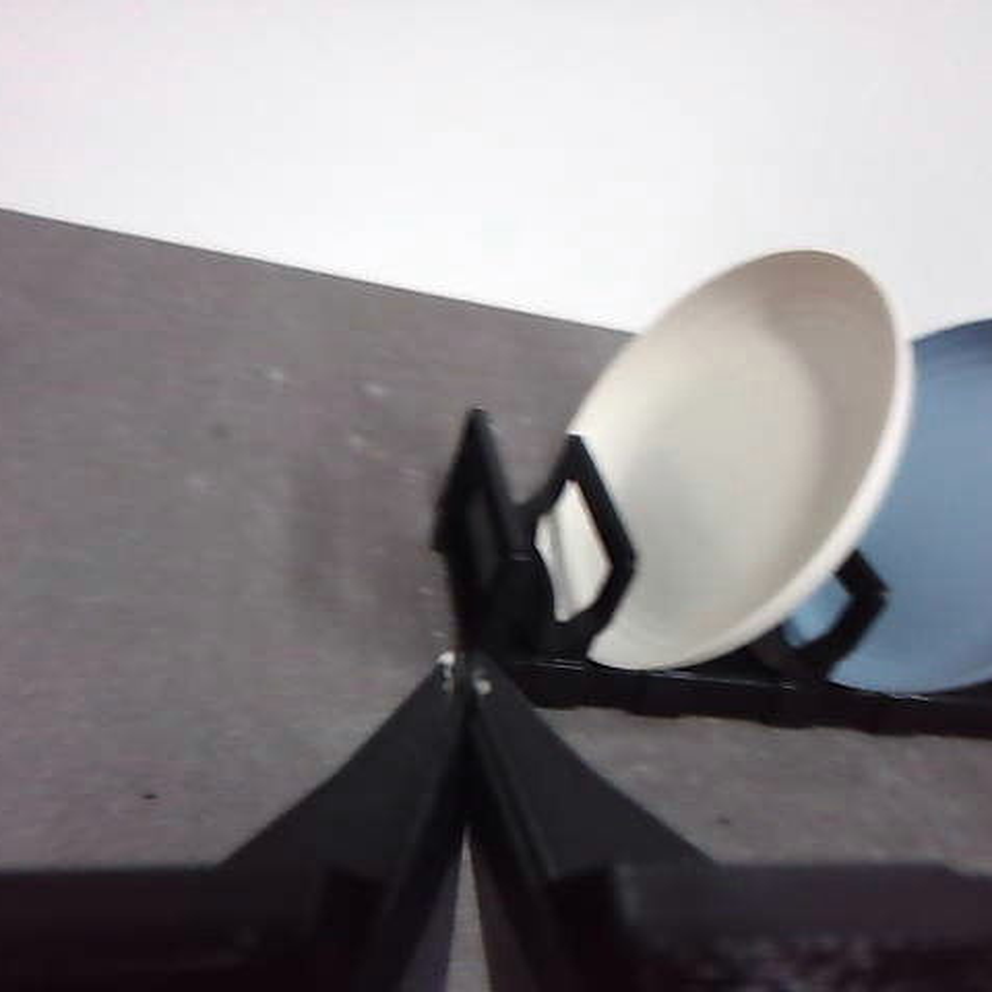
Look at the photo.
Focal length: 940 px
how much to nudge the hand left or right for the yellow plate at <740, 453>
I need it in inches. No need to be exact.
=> 5 inches to the right.
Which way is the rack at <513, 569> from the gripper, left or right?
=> Right.
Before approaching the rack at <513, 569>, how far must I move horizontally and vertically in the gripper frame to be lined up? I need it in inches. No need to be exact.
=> 1 inch to the right, 3 inches down.
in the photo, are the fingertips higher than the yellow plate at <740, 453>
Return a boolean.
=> False.
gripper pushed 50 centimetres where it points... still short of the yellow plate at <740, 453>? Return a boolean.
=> False
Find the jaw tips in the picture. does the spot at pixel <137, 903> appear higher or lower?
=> The spot at pixel <137, 903> is lower in the picture.
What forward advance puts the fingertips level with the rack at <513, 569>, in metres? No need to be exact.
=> 0.21 metres.
